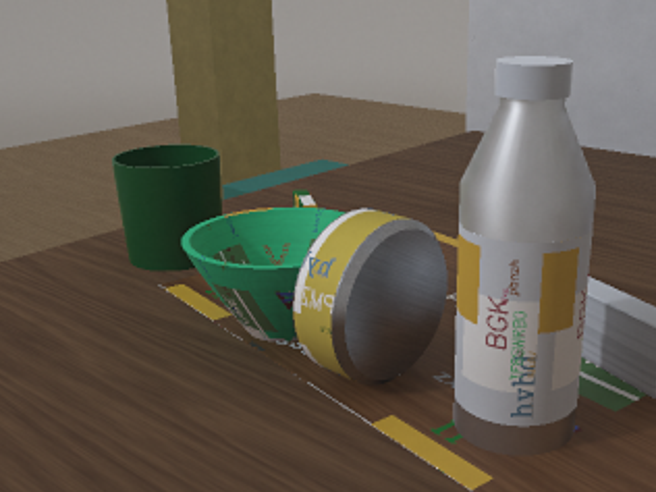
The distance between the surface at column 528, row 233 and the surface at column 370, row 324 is 0.103 metres.
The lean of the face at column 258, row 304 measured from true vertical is 30°.
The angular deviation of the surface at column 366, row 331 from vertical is 0°.
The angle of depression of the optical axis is 19°.
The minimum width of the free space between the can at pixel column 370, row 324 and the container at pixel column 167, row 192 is 0.178 metres.
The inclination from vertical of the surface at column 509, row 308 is 0°.
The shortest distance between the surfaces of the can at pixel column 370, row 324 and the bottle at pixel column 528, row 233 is 0.038 metres.
